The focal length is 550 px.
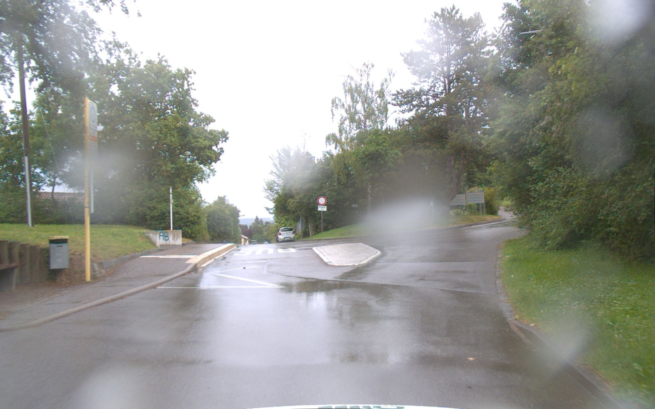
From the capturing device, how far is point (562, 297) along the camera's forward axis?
7313 mm

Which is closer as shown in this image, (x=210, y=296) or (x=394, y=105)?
(x=210, y=296)

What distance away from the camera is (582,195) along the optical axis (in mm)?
10080

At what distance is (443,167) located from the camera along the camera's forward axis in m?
39.0

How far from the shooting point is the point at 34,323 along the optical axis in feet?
23.0

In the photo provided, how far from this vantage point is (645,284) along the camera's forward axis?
745 centimetres

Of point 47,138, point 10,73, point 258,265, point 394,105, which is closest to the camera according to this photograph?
point 10,73

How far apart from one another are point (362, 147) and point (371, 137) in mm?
4186

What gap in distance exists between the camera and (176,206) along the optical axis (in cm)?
2661

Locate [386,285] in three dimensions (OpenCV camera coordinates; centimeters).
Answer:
(98, 146, 1004)

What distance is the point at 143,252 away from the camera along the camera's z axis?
1602 centimetres

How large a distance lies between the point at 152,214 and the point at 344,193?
16.0 m

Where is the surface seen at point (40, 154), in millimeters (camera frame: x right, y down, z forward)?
(-14486, -2209, 27321)

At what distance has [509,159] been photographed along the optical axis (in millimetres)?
17293

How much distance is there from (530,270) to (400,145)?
27490 millimetres

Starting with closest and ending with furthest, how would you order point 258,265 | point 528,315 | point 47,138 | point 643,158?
point 528,315, point 643,158, point 258,265, point 47,138

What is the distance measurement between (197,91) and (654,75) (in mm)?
25333

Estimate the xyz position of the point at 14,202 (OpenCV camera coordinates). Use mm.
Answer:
(-16826, 59, 29114)

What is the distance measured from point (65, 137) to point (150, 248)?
1499 cm

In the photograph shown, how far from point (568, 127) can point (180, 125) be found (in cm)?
2212

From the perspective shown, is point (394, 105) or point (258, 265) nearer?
point (258, 265)

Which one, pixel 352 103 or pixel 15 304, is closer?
pixel 15 304

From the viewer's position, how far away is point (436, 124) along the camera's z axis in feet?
129
